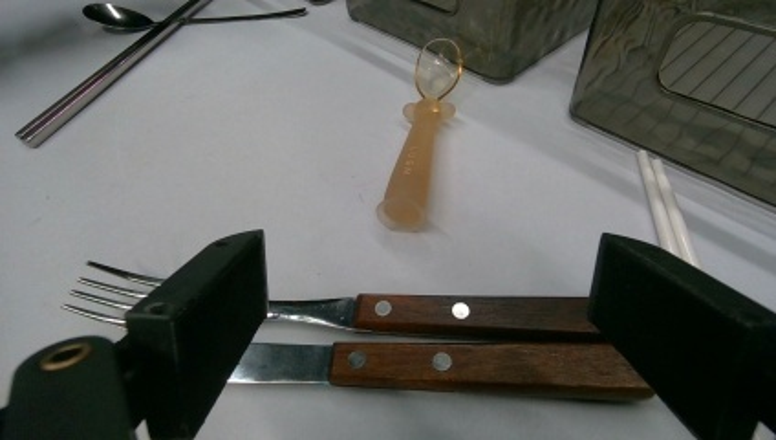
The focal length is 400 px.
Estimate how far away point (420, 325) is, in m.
0.134
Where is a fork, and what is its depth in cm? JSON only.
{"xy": [515, 318], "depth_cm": 13.2}
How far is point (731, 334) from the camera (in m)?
0.060
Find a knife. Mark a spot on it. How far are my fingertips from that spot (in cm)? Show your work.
Where the fingertips would meet: pixel (419, 243), depth: about 11.2 cm
Knife: pixel (560, 371), depth: about 11.9 cm
Forward = object depth - fingertip depth = 11.9 - 11.2 = 0.7 cm
Right of the fingertips: about 4.3 cm
Down from the fingertips: about 3.9 cm
Total distance = sqrt(forward^2 + right^2 + down^2) = sqrt(0.7^2 + 4.3^2 + 3.9^2) = 5.8 cm
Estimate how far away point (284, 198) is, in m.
0.189
